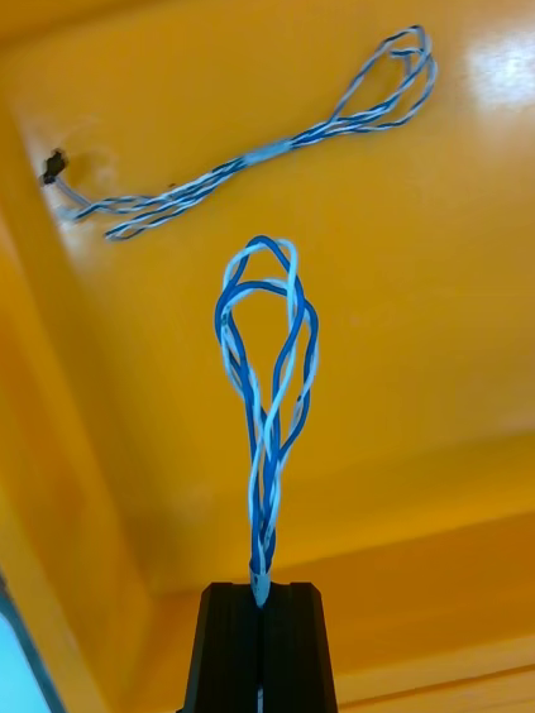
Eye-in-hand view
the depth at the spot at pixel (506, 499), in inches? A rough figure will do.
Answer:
~10 inches.
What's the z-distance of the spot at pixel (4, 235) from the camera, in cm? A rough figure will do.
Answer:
~21 centimetres.
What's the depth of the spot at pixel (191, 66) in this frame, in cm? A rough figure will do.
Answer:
~20 centimetres.
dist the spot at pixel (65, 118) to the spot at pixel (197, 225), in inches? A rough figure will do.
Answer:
~3 inches.
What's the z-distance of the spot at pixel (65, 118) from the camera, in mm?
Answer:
~200 millimetres.
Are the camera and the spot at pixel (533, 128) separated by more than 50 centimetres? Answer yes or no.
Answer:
No.
